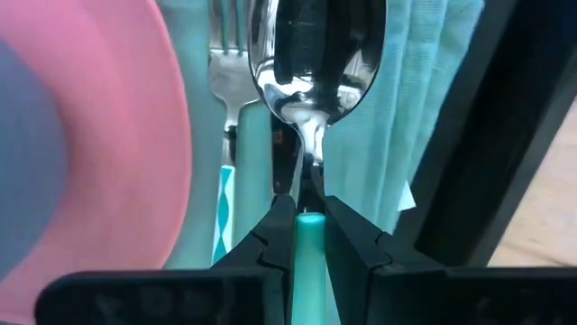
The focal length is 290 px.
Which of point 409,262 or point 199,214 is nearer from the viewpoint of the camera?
point 409,262

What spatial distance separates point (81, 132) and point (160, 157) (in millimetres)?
46

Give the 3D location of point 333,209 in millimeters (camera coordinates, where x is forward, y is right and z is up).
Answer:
(92, 14, -15)

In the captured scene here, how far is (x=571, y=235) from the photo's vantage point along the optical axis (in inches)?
5.24

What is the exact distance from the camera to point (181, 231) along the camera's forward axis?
0.151 m

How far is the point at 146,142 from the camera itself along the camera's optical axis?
0.462 ft

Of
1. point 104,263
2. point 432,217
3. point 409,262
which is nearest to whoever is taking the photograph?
point 409,262

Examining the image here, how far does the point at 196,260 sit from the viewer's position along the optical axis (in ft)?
0.502

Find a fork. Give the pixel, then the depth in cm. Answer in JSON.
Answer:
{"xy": [228, 54], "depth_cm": 12.1}

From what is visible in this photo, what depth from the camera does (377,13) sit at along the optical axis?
10.0cm

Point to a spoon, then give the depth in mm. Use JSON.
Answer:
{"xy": [315, 54], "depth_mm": 109}

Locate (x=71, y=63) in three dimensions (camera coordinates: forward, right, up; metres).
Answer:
(0.138, -0.102, 0.046)

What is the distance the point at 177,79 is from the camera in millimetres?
125

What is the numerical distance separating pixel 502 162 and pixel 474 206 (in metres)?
0.020

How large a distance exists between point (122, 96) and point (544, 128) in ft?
0.565

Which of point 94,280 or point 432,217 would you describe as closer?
point 94,280

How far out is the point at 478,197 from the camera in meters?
0.117

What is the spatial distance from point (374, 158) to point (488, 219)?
0.161 ft

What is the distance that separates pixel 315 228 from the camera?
0.325 ft
